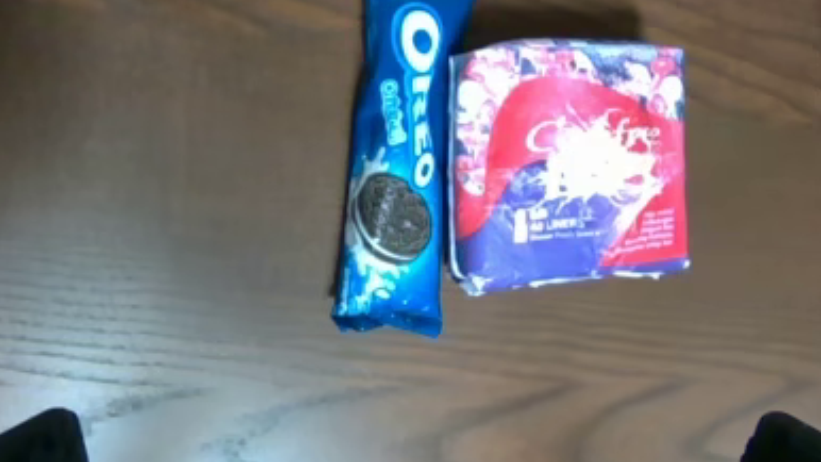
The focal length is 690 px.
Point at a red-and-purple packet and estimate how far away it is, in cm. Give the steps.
Location: (566, 107)
Edge pixels: (566, 40), (570, 279)
Span in the image = sqrt((570 - 566)**2 + (279 - 40)**2) = 239 px
Real span ~ 11.9 cm
Depth = focal length * real span / span in the image = 690 * 11.9 / 239 = 34.4 cm
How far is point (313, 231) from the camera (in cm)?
36.0
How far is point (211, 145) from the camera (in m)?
0.339
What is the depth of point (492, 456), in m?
0.410
